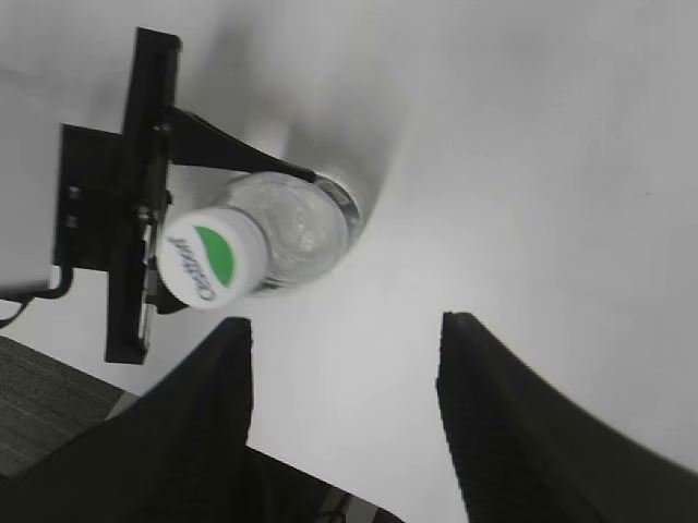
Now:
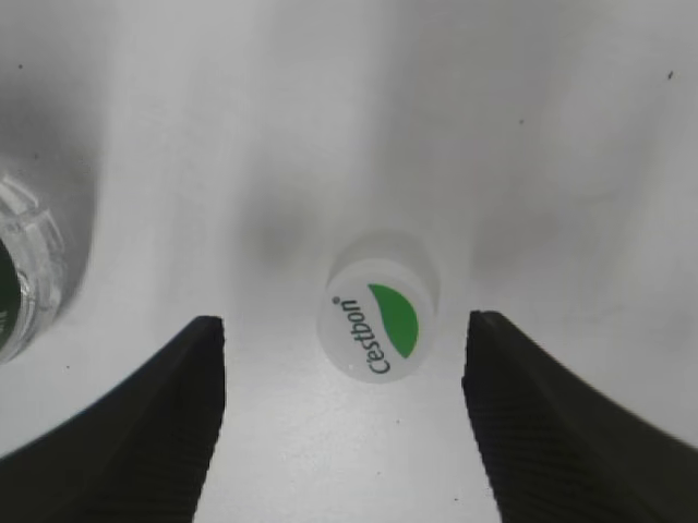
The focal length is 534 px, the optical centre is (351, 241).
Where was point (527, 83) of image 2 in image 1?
[589, 179]
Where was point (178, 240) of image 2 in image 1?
[417, 209]
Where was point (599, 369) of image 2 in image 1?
[589, 308]
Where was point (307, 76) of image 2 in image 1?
[496, 154]
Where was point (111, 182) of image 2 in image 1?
[396, 177]
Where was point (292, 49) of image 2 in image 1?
[493, 141]
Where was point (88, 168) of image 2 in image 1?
[388, 169]
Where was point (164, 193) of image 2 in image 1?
[418, 187]
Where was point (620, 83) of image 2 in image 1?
[628, 188]
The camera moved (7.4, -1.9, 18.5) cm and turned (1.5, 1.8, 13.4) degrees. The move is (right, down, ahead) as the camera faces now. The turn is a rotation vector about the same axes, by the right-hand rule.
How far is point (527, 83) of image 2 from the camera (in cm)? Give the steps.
Same point in image 1: (589, 179)
Lens distortion: small
Corrected for the turn = (589, 179) rotated by (-1.5, -1.8, -13.4) degrees = (550, 143)
Shift in y = 143 - 83 = 60 px
Pixels from centre = 143 - 241 = -98 px
Depth = (focal length * move down - pixels from centre * move ahead) / shift = (534 * (-1.9) - (-98) * 18.5) / 60 = (-1014.6 - (-1813)) / 60 = 798.4 / 60 = 13.3 cm
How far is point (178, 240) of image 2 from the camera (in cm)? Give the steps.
Same point in image 1: (417, 209)
Lens distortion: small
Corrected for the turn = (417, 209) rotated by (-1.5, -1.8, -13.4) degrees = (393, 211)
Shift in x = 393 - 178 = 215 px
Pixels from centre = 393 - 351 = 42 px
Depth = (focal length * move right - pixels from centre * move ahead) / shift = (534 * 7.4 - 42 * 18.5) / 215 = (3951.6 - 777) / 215 = 3174.6 / 215 = 14.8 cm
